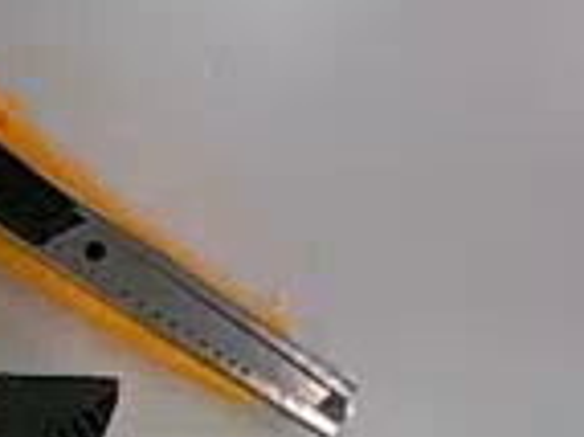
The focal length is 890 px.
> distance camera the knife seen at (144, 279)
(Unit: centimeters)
25.8 centimeters
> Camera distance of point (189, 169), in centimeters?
29.3 centimeters
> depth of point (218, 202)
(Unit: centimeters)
29.7 centimeters
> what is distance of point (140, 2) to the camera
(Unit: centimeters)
29.4 centimeters
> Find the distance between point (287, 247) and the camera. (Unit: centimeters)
31.1 centimeters
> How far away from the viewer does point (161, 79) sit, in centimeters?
29.3 centimeters
